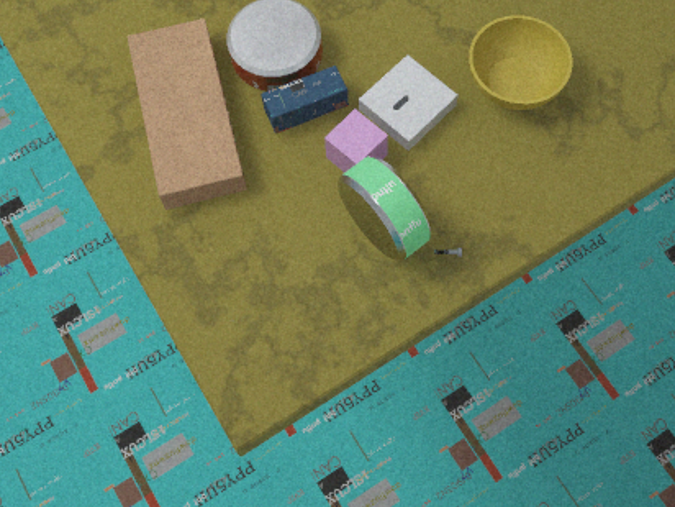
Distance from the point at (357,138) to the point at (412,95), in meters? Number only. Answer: 0.07
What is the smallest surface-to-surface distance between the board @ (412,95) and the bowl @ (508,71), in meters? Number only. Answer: 0.02
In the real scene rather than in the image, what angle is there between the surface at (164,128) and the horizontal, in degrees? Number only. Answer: 0
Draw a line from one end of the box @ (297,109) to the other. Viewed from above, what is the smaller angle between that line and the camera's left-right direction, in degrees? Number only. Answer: 23
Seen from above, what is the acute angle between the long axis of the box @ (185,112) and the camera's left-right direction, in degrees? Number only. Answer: 75
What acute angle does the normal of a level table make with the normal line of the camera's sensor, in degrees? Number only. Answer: 21
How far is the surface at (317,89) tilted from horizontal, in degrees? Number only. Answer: 1
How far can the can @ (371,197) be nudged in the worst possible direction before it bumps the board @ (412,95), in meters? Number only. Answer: 0.05
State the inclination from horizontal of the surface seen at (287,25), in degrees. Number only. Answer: 0
